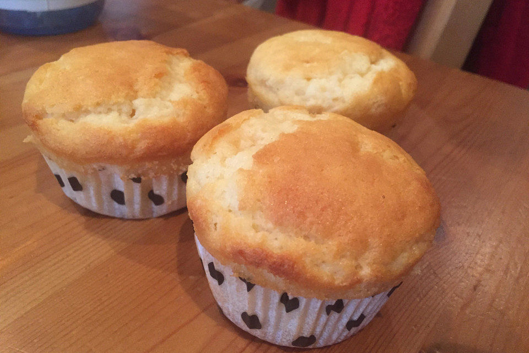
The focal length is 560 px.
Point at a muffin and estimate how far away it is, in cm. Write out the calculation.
Position in the image: (306, 221)
Endpoints: (189, 168), (409, 269)
Apparent size = sqrt((409 - 189)^2 + (269 - 168)^2) = 242 px
True size: about 7.3 cm
Distance = focal length * true size / apparent size = 560 * 7.3 / 242 = 16.9 cm
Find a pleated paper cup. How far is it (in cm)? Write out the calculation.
Position in the image: (287, 310)
Endpoints: (211, 290), (363, 327)
Apparent size = sqrt((363 - 211)^2 + (327 - 290)^2) = 156 px
True size: about 4.9 cm
Distance = focal length * true size / apparent size = 560 * 4.9 / 156 = 17.6 cm
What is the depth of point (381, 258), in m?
0.159
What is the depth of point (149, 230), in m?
0.219
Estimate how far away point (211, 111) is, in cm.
21.5
